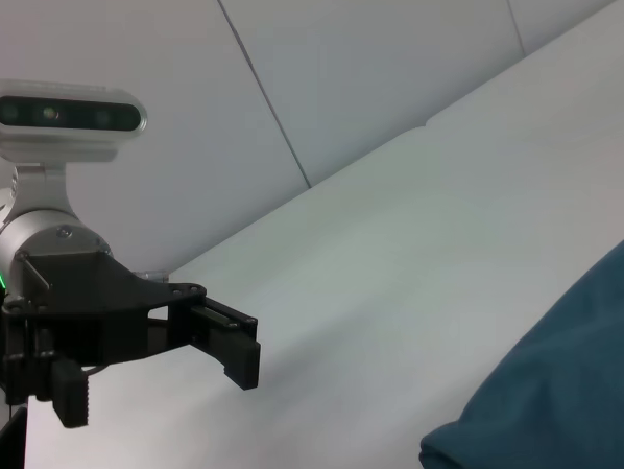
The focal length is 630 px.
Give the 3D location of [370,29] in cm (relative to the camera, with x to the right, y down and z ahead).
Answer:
(8.1, -28.0, 86.8)

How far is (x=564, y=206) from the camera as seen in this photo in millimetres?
534

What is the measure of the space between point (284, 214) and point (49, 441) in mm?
389

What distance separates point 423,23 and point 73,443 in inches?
27.04

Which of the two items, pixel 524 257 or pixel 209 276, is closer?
pixel 524 257

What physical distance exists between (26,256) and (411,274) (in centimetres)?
31.7

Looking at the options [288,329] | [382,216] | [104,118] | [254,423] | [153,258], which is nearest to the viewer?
[104,118]

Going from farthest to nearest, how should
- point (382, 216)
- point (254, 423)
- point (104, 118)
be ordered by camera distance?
1. point (382, 216)
2. point (254, 423)
3. point (104, 118)

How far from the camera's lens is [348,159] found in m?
0.91

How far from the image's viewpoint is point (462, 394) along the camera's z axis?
0.40 metres

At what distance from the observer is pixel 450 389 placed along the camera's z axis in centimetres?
40.6

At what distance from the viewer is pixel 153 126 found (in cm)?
80.7

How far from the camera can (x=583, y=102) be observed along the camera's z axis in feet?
2.30

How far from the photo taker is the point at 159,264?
86.0 centimetres

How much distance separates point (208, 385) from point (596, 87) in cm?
53.7

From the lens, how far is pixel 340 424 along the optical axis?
16.68 inches

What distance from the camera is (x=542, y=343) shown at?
39.5cm

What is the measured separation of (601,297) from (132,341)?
0.29m

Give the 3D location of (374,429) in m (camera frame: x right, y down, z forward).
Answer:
(0.040, 0.124, 0.405)

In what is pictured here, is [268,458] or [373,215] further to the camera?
[373,215]

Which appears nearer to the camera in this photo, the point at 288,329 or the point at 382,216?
the point at 288,329

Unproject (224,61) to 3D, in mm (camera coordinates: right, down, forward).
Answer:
(-112, -222, 814)

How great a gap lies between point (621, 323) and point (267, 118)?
57.6 centimetres
